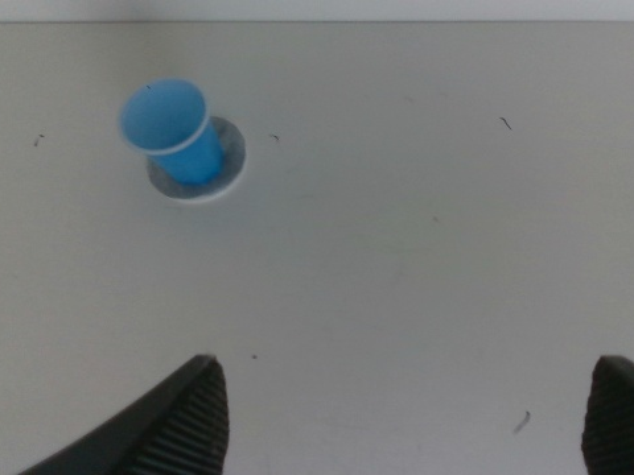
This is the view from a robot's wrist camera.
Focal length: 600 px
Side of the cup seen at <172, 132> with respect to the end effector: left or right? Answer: left
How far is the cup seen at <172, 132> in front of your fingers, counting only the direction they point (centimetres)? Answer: 38
